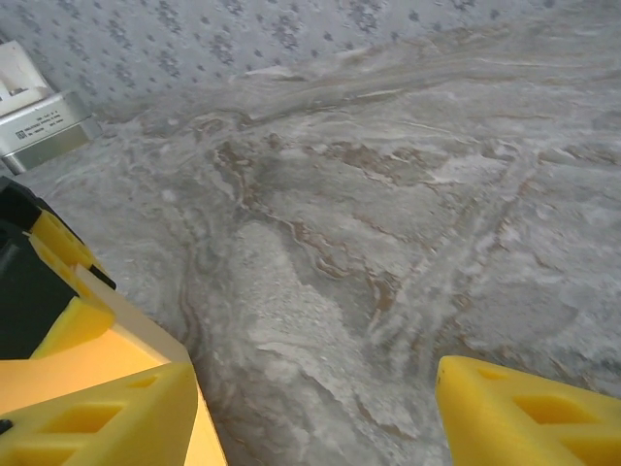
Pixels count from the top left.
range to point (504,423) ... 0.063 m.
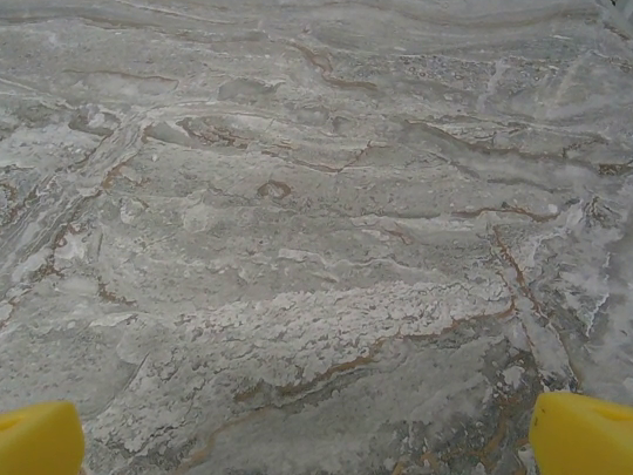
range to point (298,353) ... 0.159 m.
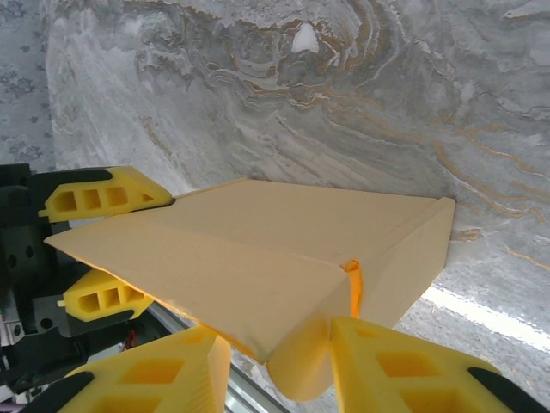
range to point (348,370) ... 0.072 m.
